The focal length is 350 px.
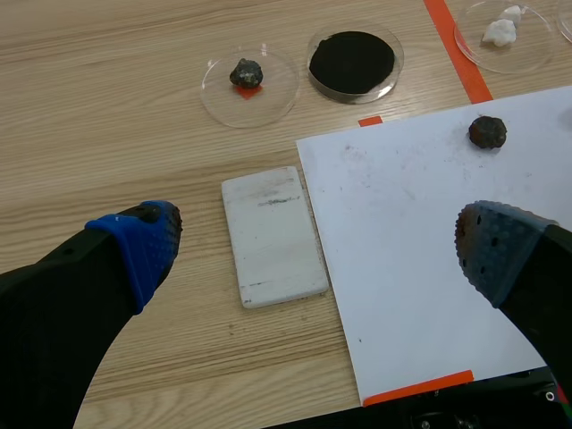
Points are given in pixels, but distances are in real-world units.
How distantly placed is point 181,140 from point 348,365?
22.7 centimetres

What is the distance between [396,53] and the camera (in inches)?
12.91

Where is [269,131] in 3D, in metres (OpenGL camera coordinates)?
(-0.017, 0.078, -0.307)

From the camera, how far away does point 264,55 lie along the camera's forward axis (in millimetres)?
338

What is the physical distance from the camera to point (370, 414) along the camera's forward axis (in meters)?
0.22

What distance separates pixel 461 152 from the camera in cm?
29.1

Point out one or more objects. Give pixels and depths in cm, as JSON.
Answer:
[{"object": "white tile", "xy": [273, 236], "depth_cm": 26.1}, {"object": "white sheet", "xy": [429, 224], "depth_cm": 27.0}]

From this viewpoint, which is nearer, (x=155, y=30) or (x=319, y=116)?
(x=319, y=116)

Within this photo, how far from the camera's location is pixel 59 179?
0.988 ft

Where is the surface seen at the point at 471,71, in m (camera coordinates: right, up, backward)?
(0.167, 0.137, -0.319)

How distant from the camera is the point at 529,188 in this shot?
277mm

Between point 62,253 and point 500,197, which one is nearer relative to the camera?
point 62,253

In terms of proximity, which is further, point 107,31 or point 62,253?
point 107,31

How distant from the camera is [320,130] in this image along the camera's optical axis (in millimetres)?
306

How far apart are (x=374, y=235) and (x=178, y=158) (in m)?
0.18

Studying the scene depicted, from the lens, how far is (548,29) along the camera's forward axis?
0.33 meters

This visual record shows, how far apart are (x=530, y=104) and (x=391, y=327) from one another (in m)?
0.23

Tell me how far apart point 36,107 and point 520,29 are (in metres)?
0.47
